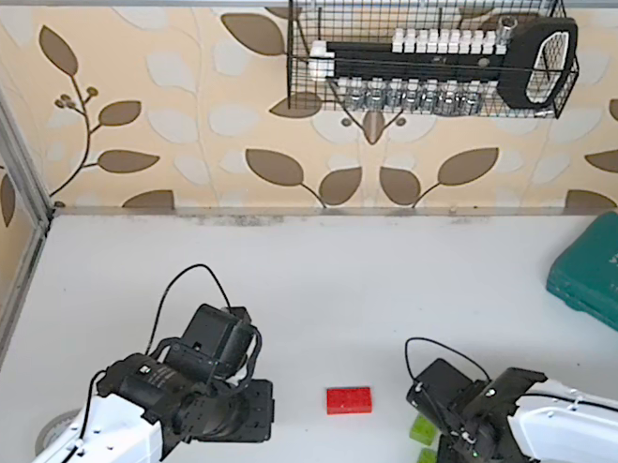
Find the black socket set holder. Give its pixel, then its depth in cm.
(526, 63), 85.1 cm
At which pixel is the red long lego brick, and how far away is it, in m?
(342, 400), 0.973 m
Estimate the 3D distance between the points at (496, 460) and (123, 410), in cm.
38.7
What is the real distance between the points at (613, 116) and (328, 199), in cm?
49.4
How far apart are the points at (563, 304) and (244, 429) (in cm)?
59.8
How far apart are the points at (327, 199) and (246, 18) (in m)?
0.372
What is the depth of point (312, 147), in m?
1.156
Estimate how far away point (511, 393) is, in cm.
66.0
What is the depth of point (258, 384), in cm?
73.9
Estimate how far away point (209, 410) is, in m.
0.609
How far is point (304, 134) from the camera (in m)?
1.137
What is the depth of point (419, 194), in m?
1.242
